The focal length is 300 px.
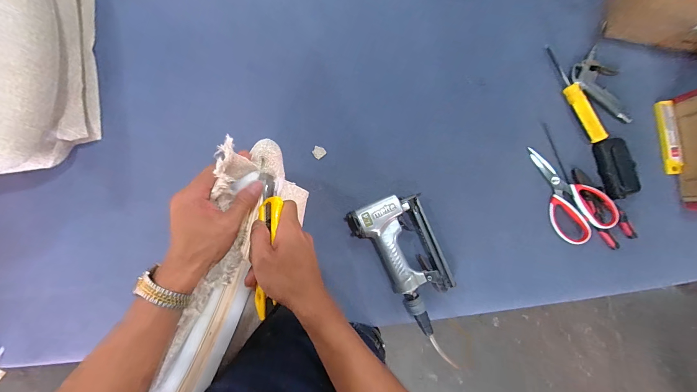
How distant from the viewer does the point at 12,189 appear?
54.2 centimetres

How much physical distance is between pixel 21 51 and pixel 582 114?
974 mm

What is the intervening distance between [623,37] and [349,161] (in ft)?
1.880

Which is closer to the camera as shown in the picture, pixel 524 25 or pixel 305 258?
pixel 305 258

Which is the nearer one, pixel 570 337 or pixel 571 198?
pixel 571 198

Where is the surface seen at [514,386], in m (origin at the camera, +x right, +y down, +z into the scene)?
(0.671, 0.772, 1.195)

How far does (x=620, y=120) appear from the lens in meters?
0.560

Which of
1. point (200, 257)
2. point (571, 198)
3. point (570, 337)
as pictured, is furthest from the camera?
point (570, 337)

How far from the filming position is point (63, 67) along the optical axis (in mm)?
542

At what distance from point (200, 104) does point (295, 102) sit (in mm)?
203

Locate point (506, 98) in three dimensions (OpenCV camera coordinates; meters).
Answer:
(0.304, -0.188, 0.567)

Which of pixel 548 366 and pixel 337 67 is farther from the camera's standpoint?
pixel 548 366

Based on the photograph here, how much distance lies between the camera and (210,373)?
34.8cm

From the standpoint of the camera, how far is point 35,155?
509mm

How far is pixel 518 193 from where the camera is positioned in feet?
1.796

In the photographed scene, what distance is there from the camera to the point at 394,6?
0.553 metres

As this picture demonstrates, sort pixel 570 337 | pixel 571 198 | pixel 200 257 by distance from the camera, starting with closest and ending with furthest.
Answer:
pixel 200 257 < pixel 571 198 < pixel 570 337

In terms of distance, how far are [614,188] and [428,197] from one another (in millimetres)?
338

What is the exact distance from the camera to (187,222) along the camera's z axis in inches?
12.26

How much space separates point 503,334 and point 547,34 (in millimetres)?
1105

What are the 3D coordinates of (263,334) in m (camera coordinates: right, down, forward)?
(-0.125, 0.203, 0.433)

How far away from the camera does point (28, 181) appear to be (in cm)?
54.5

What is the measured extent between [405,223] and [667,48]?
0.583 meters
